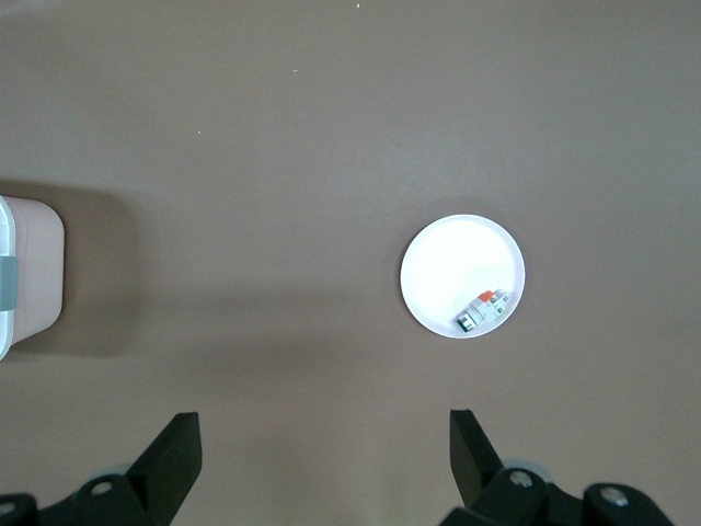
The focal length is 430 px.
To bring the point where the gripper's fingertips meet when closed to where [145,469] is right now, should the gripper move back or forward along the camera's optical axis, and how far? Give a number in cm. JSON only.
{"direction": "back", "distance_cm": 5.0}

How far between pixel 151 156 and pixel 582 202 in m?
0.649

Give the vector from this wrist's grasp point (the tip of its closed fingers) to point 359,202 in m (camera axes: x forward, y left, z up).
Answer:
(0.471, -0.021, 0.153)

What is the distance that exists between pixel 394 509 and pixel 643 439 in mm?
412

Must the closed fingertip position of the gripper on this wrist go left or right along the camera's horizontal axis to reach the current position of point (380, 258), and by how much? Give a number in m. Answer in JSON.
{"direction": "right", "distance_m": 0.053}

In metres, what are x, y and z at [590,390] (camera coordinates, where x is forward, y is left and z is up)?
(0.662, -0.375, -0.198)

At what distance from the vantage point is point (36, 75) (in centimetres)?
61.8

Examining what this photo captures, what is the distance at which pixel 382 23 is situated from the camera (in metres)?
0.610

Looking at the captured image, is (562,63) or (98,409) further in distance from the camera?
(98,409)

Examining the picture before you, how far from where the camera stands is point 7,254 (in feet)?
1.623

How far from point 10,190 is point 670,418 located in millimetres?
1081

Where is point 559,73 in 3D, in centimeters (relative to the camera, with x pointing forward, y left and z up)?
(61.6, -30.3, 28.0)

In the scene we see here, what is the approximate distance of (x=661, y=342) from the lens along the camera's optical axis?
654mm

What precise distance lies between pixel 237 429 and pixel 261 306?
0.663 ft

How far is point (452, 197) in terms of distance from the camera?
0.634m

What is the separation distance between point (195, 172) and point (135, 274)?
182mm

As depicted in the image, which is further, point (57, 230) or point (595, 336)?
point (595, 336)

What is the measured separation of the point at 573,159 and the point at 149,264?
2.161ft

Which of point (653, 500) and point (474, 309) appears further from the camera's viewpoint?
point (653, 500)

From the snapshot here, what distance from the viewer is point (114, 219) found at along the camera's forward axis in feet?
2.093

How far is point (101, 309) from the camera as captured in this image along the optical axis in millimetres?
651

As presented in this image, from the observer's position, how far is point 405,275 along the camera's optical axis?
635 millimetres

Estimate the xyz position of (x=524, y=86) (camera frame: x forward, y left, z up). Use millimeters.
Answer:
(618, -251, 263)

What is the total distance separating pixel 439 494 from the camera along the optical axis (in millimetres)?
679

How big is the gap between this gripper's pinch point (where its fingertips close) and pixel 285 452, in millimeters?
570
